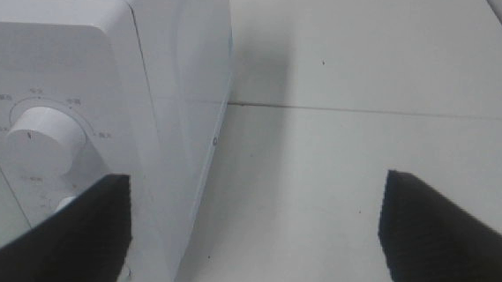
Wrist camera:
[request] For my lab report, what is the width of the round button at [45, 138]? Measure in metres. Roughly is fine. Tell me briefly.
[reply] The physical width of the round button at [45, 138] comes out to 0.03 m.
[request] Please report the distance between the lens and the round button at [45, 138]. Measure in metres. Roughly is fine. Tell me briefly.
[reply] The round button at [45, 138] lies at roughly 0.23 m from the camera.
